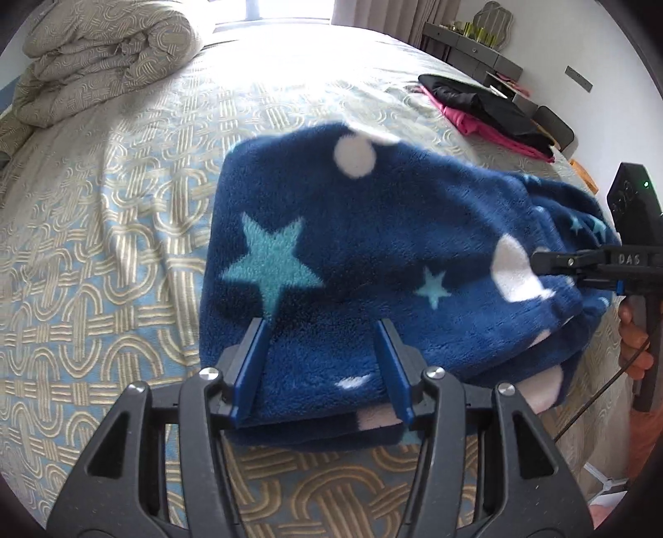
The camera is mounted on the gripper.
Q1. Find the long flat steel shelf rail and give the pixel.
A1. I don't see any long flat steel shelf rail in this image.

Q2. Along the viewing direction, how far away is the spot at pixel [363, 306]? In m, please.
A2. Depth: 0.132 metres.

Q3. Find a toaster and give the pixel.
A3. I can't spot any toaster.

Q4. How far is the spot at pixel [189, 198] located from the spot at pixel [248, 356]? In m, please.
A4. My estimate is 0.192 metres.

